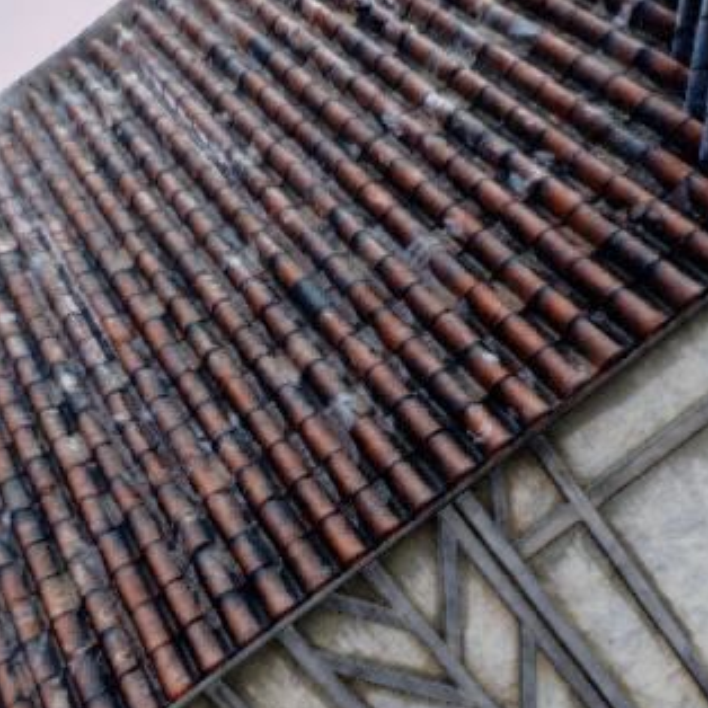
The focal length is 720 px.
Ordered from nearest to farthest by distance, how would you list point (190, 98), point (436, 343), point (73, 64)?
point (436, 343) → point (190, 98) → point (73, 64)

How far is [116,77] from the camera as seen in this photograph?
5.02 meters

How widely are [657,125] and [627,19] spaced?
0.69 meters

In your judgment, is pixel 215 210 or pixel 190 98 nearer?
pixel 215 210

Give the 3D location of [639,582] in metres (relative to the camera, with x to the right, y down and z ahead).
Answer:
(1.29, 1.06, 3.26)

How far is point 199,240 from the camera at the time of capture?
407cm

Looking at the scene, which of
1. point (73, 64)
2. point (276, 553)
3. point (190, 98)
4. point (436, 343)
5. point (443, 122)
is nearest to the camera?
point (276, 553)

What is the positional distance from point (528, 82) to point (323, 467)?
214cm

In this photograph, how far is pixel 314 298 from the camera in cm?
356

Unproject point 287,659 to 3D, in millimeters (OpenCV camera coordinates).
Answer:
(-303, 1379, 3056)

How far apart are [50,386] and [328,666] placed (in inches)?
85.9

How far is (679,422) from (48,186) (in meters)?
3.97

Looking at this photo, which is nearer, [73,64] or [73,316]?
[73,316]

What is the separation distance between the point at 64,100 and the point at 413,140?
2629 millimetres

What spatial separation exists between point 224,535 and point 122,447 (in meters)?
0.83

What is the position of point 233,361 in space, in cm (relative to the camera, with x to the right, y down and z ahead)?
(-61, 6, 360)

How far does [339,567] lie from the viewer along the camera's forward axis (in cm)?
290

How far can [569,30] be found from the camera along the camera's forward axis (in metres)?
3.94

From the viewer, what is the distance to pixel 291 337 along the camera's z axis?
137 inches

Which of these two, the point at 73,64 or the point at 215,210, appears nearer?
the point at 215,210

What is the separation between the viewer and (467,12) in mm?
4257

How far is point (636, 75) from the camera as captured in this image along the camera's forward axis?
12.0ft

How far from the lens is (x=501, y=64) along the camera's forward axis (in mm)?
3931
